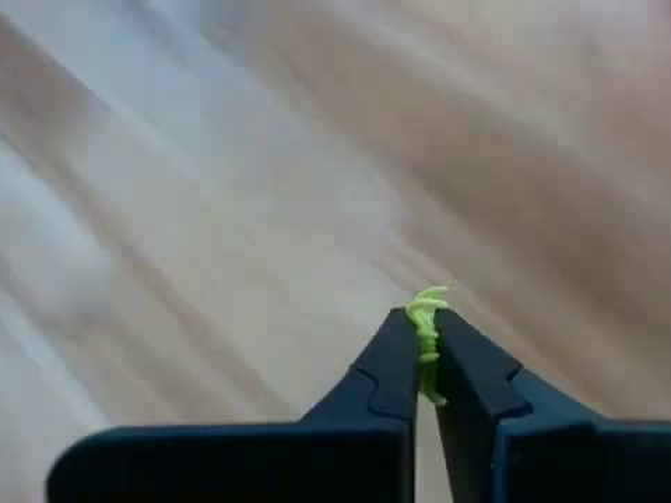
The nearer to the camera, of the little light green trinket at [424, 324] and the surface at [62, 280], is the little light green trinket at [424, 324].
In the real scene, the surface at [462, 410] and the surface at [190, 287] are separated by 0.12 m, point to point.
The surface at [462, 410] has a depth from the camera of 0.07 m.
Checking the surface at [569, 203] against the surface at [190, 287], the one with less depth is the surface at [569, 203].
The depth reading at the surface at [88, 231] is 0.19 m.
